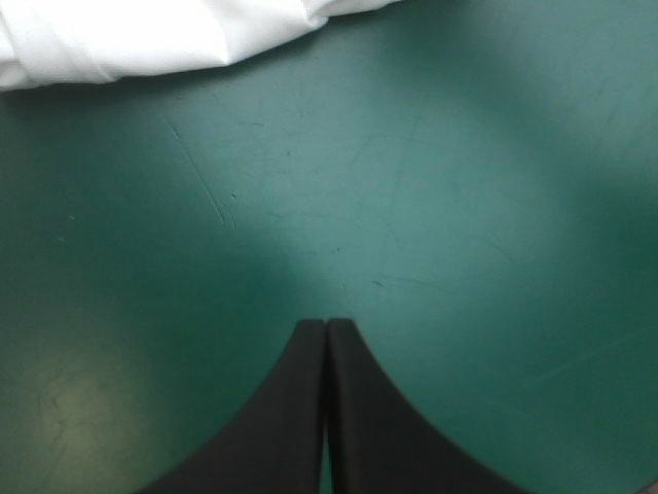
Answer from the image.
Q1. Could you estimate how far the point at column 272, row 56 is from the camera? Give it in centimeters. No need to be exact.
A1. About 30 cm

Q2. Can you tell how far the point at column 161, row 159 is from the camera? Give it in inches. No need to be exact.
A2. About 12 in

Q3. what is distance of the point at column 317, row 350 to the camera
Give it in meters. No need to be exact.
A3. About 0.10 m

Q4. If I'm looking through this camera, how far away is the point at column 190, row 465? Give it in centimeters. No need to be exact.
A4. About 6 cm

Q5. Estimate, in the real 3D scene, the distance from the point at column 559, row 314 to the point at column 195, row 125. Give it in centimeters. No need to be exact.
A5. About 25 cm

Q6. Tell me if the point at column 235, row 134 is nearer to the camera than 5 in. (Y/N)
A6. N

